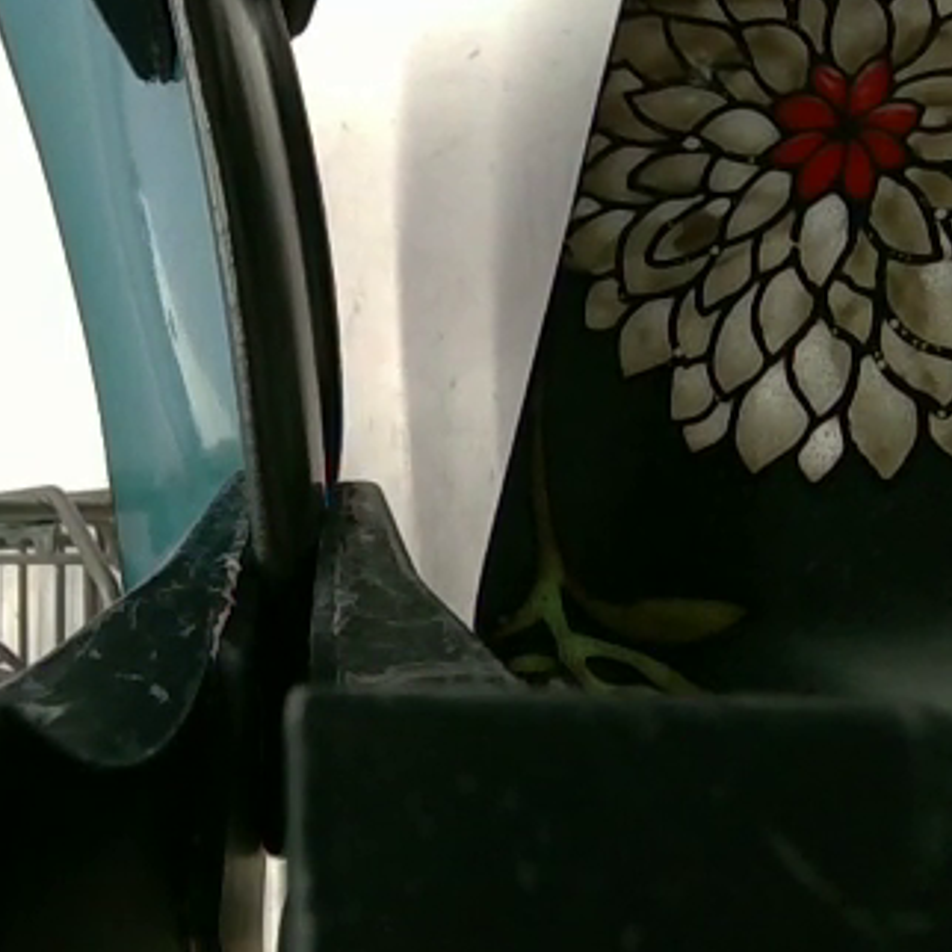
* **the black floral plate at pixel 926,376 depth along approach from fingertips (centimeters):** 5.6
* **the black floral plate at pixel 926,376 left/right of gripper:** right
